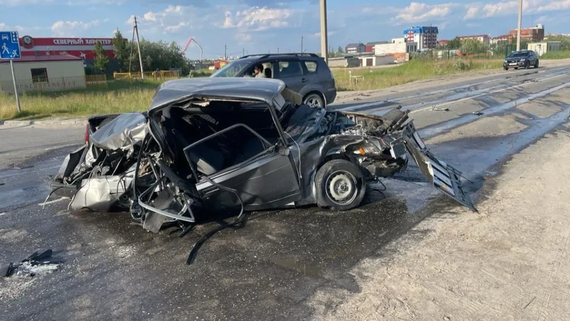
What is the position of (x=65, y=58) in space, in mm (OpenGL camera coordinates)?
(-23036, 10672, -47656)

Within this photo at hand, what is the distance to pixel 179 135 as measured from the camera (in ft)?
18.2

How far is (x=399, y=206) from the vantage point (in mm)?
5680

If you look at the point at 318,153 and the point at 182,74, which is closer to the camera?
the point at 318,153

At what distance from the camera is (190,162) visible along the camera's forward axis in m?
5.02

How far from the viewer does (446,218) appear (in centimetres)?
521

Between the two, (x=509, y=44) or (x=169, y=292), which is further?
(x=509, y=44)

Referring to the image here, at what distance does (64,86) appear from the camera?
4297 cm

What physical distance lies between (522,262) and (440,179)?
153 centimetres

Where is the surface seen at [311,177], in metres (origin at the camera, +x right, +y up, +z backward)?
(0.31, -0.20, -5.30)

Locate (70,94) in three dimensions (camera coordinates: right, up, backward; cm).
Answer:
(-1153, 354, -2444)

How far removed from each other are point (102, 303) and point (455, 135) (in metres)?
8.72

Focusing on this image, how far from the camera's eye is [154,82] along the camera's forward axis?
44.5 meters

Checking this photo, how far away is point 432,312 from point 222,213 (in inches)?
113

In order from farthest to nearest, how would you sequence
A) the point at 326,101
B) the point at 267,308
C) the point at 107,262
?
1. the point at 326,101
2. the point at 107,262
3. the point at 267,308

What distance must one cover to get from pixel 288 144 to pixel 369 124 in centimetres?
163

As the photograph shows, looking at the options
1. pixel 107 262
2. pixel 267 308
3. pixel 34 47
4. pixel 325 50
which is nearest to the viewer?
pixel 267 308

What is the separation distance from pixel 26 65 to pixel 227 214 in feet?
154

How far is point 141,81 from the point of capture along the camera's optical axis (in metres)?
48.2

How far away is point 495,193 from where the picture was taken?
6.05m

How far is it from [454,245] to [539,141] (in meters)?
6.40

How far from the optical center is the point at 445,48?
60.9m

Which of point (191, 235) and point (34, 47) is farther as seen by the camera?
point (34, 47)
